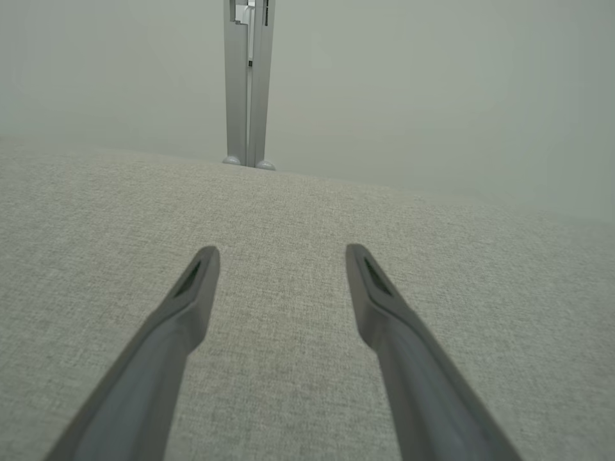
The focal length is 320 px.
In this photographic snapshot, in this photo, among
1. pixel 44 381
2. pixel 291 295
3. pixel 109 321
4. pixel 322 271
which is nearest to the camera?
pixel 44 381

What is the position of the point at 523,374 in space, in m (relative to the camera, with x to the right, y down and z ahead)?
(0.105, 0.071, 0.164)

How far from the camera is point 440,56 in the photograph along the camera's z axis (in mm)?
498

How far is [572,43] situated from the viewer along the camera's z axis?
18.72 inches

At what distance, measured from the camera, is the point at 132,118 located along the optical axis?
584 mm

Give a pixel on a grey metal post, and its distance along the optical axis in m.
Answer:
[248, 83], 0.538 m

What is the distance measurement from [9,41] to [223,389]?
771 mm

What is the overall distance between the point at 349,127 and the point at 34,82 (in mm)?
625

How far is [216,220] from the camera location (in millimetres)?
221

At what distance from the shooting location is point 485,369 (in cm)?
16.2

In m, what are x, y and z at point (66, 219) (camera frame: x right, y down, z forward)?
(-0.163, -0.008, 0.195)

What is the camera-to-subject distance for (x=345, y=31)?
0.485m

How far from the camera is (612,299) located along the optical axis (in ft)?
0.742

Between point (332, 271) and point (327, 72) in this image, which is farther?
point (327, 72)

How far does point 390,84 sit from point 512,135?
22.4 centimetres

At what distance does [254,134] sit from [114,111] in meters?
0.283

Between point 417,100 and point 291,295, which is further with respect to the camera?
point 417,100

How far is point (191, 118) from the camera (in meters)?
0.577
